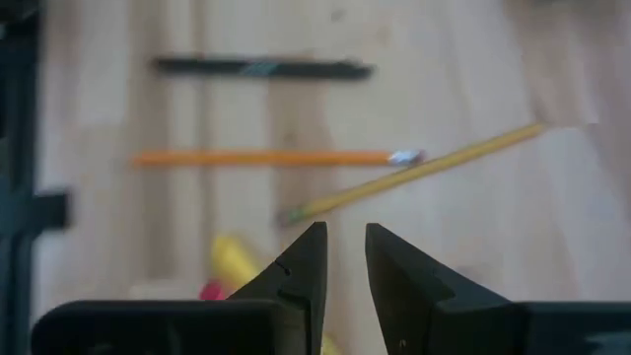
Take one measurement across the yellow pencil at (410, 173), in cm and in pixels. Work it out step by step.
Actual size ≈ 18.1 cm
Edge pixels: (286, 218), (545, 126)
Size in the image = sqrt((545 - 286)^2 + (218 - 126)^2) = 275 px
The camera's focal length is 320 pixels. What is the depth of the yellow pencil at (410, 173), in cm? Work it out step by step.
Distance from the camera = focal length * actual size / size in the image = 320 * 18.1 / 275 = 21.1 cm
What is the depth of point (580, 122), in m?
0.212
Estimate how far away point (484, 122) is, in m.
0.210
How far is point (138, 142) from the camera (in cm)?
20.0
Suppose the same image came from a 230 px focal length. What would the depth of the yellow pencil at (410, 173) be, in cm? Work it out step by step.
Distance from the camera = focal length * actual size / size in the image = 230 * 18.1 / 275 = 15.1 cm
